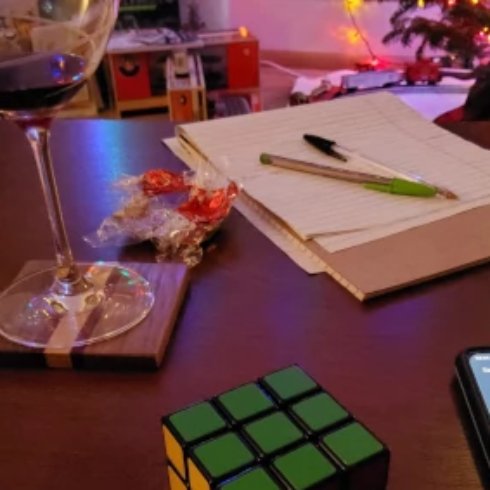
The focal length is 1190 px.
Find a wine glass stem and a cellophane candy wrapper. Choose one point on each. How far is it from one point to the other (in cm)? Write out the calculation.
Wine glass stem: at (56, 217), depth ~ 58.7 cm
Cellophane candy wrapper: at (168, 212), depth ~ 67.3 cm
Gap in the image plane ~ 4.7 cm
Depth gap = 67.3 - 58.7 = 8.6 cm
Distance = sqrt(gap in the image plane**2 + depth gap**2) = sqrt(4.7**2 + 8.6**2) = 9.8 cm
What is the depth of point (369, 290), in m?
0.624
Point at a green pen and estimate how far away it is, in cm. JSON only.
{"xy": [354, 177], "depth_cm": 73.1}
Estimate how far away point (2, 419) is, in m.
0.547
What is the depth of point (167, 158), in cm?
77.3
